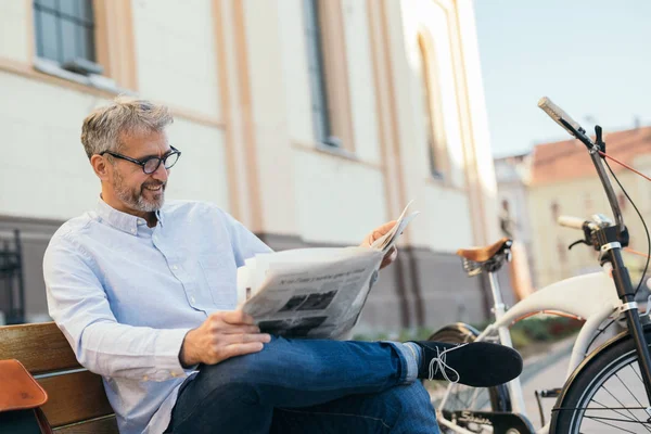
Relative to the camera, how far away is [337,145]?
12.4 meters

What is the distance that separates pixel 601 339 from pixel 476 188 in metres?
13.9

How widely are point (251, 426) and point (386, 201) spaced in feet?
37.3

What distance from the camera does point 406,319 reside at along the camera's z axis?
42.3ft

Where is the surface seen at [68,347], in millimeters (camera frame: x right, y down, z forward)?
(-798, 406, 2469)

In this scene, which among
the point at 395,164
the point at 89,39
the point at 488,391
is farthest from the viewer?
the point at 395,164

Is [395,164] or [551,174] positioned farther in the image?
[551,174]

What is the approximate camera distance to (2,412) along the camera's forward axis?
6.54 ft

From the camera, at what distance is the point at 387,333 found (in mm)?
11203

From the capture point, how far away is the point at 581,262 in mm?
55156

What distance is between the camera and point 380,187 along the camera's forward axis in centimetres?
1336

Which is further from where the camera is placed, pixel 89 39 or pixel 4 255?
pixel 89 39

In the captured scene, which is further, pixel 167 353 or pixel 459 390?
pixel 459 390

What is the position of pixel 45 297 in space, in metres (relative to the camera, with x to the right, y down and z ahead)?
(-2.46, 0.71, 6.98)

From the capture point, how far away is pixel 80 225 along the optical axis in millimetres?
2588

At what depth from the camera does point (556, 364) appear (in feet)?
30.5

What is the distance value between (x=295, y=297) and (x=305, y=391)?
287 millimetres

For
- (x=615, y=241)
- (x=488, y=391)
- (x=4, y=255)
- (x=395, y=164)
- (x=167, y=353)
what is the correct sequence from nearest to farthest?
1. (x=167, y=353)
2. (x=615, y=241)
3. (x=488, y=391)
4. (x=4, y=255)
5. (x=395, y=164)

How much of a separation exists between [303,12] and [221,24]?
3.20 m

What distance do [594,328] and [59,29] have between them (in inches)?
257

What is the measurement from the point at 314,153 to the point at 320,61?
2.20 meters

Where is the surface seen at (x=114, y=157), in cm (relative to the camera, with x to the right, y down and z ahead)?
(-70, -20, 265)

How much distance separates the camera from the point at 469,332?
3.95 meters
